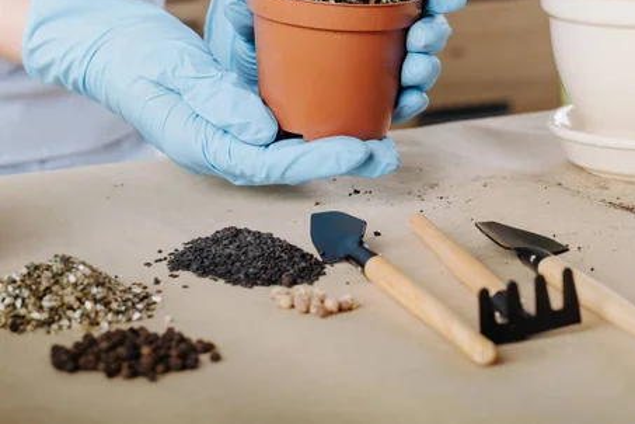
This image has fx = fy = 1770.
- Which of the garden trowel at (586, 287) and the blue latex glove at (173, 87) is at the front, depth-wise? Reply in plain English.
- The closer one is the garden trowel.
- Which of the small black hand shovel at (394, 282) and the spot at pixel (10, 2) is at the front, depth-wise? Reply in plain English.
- The closer one is the small black hand shovel at (394, 282).
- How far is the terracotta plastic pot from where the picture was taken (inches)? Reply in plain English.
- Somewhere near 38.1 inches.
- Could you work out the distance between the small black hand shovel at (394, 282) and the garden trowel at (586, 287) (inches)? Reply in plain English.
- Approximately 3.7 inches.
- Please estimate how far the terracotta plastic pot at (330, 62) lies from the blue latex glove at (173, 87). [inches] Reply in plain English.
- Straight line: 4.4 inches.
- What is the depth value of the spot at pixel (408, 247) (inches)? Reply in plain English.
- That's 37.0 inches.
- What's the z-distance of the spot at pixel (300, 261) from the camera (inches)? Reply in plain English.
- Approximately 36.0 inches.
